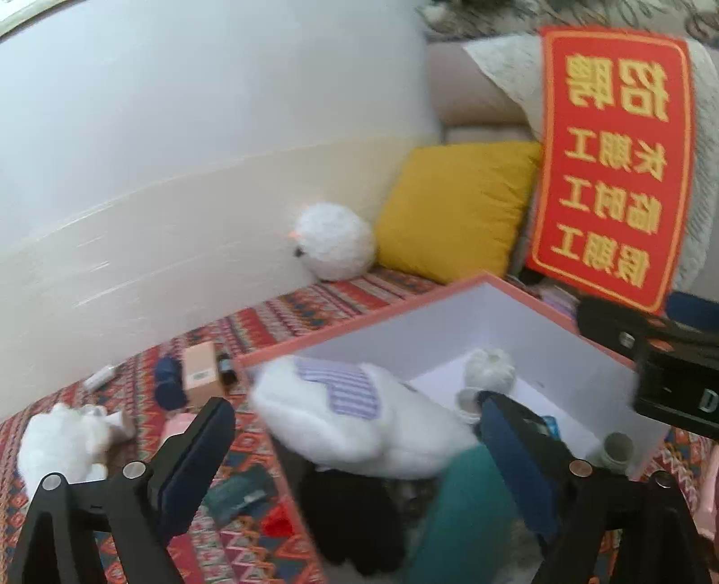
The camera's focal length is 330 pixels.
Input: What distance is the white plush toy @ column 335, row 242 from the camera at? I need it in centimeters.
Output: 68.8 cm
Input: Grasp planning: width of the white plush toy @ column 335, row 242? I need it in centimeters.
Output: 16.6 cm
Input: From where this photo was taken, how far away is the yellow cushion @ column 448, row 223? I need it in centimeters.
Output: 65.3 cm
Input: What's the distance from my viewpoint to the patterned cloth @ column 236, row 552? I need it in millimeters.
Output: 232 mm
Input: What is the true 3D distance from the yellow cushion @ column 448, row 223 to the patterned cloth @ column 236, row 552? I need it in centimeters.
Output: 64.7 cm
